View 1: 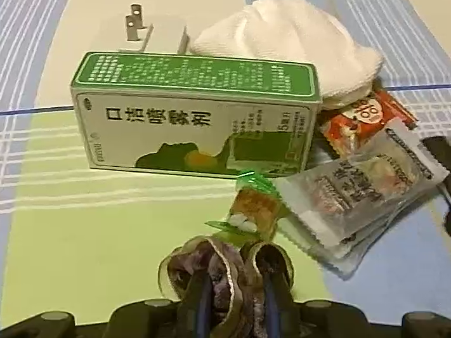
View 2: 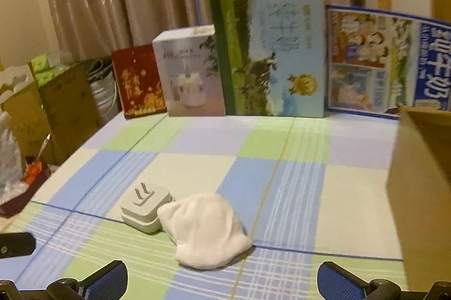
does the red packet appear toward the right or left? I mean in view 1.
right
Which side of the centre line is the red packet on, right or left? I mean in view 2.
left
